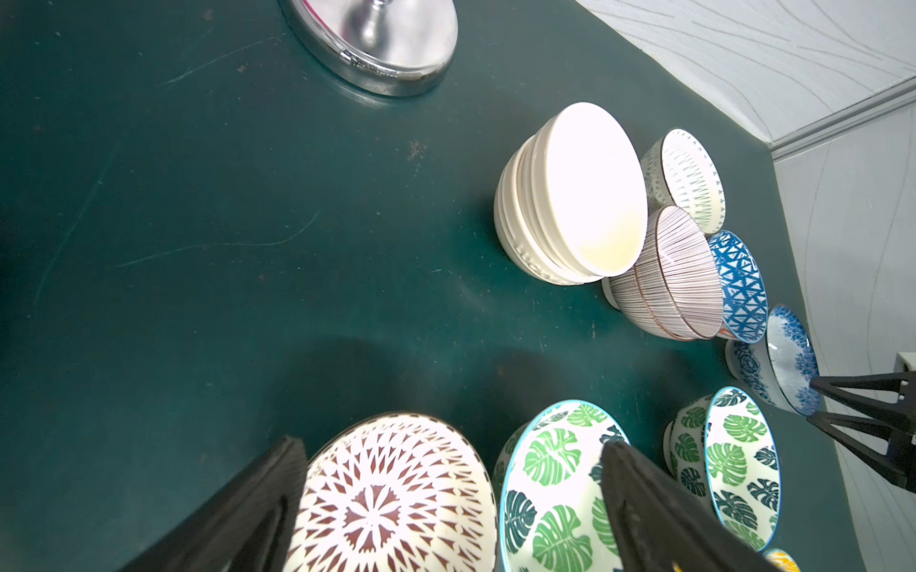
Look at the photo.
Gripper needs to face the brown lattice bowl seen at x=392, y=499. What's the shift across and up/down? Roughly is fine.
Answer:
36 millimetres left, then 107 millimetres down.
Gripper needs to go left or right to reach the green-leaf bowl seen at x=555, y=491?
Answer:
Right.
How far does the TCP still need to travel forward to reach the level of the brown lattice bowl seen at x=392, y=499? Roughly is fine.
Answer:
Around 52 millimetres.
Teleop check: in the wrist view, should I jog up or down to line up with the green-leaf bowl seen at x=555, y=491, and how far? Roughly is fine.
Answer:
156 millimetres down.
Give the along-axis distance from the fingertip plane to the green-leaf bowl seen at x=555, y=491. Roughly is fine.
Answer:
Around 86 millimetres.
